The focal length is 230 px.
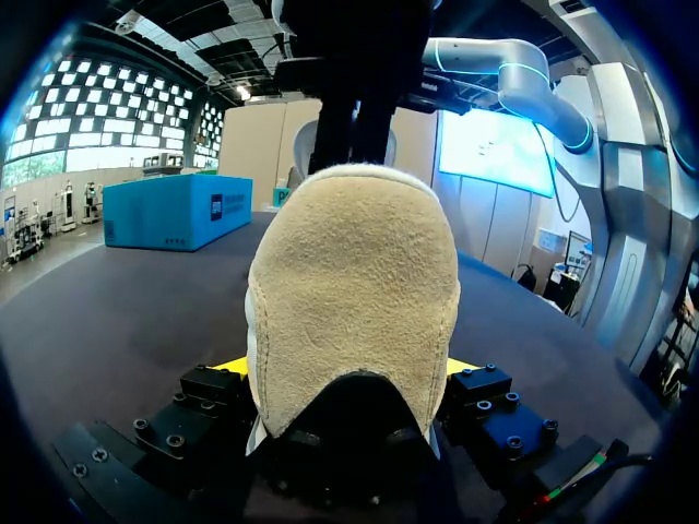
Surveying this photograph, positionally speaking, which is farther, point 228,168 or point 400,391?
point 228,168

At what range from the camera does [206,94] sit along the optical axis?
401.2 cm

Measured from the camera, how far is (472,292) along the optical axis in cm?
31.9

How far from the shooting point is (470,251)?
2270 millimetres

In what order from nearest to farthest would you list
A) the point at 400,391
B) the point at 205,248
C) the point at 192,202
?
the point at 400,391
the point at 192,202
the point at 205,248

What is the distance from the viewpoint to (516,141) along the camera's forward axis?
1.32 meters

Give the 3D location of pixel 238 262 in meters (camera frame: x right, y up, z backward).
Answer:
(-0.170, 0.008, -0.334)

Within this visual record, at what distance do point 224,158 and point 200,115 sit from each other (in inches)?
164.41

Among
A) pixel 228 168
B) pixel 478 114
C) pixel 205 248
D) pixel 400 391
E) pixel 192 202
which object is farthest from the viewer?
pixel 228 168

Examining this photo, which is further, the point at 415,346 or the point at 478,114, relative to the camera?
the point at 478,114

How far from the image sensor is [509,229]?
2.15 metres

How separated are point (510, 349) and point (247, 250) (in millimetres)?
427

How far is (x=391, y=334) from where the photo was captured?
0.218ft

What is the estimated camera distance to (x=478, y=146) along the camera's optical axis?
1.52 metres

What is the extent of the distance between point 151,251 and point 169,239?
0.05 m

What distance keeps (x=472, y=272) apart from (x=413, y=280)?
1.399 ft

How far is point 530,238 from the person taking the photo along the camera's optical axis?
7.160 feet

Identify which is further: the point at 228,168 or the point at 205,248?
the point at 228,168

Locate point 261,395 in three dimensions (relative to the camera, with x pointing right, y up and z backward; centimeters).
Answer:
(-2.9, -4.3, -6.5)

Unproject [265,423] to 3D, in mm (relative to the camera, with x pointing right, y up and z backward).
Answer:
(-28, -53, -62)

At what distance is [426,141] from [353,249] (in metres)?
2.30

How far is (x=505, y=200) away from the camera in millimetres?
2055

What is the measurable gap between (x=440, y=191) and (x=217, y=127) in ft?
19.63
